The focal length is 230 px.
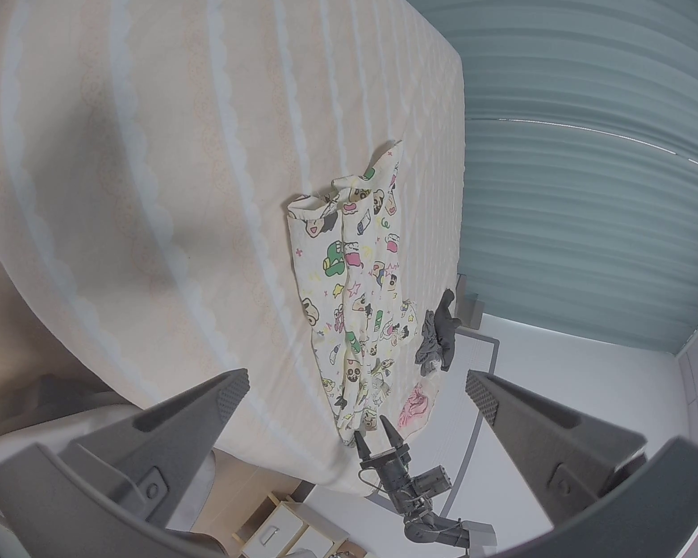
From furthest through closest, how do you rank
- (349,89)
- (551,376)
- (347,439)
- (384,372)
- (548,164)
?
(551,376), (548,164), (384,372), (347,439), (349,89)

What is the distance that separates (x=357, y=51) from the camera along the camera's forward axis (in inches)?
9.62

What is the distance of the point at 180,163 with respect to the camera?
132mm

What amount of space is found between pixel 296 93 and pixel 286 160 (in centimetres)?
7.5

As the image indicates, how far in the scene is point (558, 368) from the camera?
4.687 ft

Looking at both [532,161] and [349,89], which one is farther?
[532,161]

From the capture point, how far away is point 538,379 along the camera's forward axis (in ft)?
4.679

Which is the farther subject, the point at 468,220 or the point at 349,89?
the point at 468,220

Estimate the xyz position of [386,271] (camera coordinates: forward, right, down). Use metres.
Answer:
(0.454, 0.075, -0.015)

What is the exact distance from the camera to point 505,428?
0.064m

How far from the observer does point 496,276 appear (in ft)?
5.611

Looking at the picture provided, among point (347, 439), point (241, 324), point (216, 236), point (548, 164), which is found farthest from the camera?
point (548, 164)

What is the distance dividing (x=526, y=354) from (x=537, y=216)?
1.142 m

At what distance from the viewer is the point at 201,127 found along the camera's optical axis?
0.135 m

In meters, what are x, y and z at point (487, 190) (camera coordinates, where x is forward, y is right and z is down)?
(1.339, 0.937, -0.588)

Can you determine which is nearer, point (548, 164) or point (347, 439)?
point (347, 439)

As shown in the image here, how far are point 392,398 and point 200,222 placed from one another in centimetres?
83.8

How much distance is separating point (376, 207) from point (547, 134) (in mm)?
1443

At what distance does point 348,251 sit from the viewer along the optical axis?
0.944 ft

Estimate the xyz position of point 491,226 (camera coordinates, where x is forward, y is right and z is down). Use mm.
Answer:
(1483, 1035, -367)

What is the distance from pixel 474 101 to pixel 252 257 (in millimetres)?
1565

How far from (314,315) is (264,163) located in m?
0.181

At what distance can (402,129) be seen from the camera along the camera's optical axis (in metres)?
0.402
